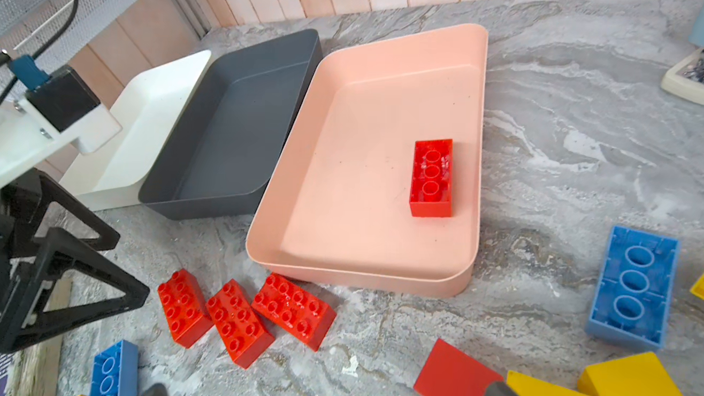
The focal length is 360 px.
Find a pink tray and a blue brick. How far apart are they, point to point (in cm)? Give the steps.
Pink tray: pixel (395, 93), depth ~ 40.8 cm
Blue brick: pixel (630, 309), depth ~ 20.2 cm
Offset across the image ~ 19.5 cm
Depth offset = 40.8 - 20.2 = 20.6 cm
Straight-line distance = sqrt(offset across the image**2 + depth offset**2) = sqrt(19.5**2 + 20.6**2) = 28.4 cm
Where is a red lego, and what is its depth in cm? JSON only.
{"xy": [452, 383], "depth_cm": 20.0}
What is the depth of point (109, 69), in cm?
69.7
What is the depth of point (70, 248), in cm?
20.5
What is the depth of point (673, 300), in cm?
21.1
